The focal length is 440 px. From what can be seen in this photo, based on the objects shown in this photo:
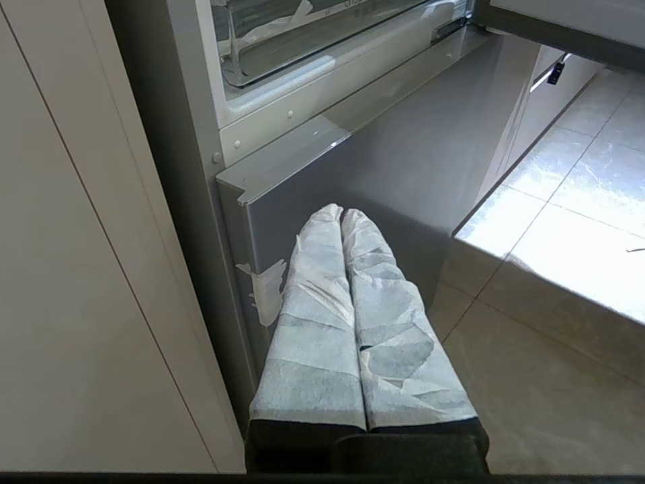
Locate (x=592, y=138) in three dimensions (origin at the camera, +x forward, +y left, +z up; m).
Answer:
(1.963, -1.177, 0.451)

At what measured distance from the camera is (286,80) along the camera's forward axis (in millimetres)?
478

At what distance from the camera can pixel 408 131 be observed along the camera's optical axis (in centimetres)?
64.0

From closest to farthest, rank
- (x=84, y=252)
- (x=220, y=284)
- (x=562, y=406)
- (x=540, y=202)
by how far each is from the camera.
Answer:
(x=84, y=252)
(x=220, y=284)
(x=562, y=406)
(x=540, y=202)

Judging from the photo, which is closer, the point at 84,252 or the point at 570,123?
the point at 84,252

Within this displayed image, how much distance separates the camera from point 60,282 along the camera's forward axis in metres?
0.381

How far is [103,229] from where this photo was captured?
0.393m

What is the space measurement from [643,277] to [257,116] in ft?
4.989

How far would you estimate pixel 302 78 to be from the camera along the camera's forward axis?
0.492 metres

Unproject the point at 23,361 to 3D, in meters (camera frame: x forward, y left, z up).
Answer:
(0.385, 0.274, -0.110)

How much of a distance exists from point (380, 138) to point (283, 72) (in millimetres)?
162

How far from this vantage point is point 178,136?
1.376 ft

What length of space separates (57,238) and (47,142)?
0.085m

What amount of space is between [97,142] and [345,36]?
13.18 inches

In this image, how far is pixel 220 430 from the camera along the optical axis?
0.754 meters

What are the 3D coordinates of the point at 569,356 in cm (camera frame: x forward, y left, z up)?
(136.1, -75.1, -35.0)

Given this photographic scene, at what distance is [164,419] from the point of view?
0.601 meters

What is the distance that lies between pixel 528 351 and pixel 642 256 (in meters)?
0.551

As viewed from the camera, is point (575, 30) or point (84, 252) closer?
point (84, 252)

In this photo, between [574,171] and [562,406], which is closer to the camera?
[562,406]

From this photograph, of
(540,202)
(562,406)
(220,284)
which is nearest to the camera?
(220,284)

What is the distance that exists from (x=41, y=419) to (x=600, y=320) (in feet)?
4.963

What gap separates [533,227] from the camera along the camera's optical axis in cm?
163.0
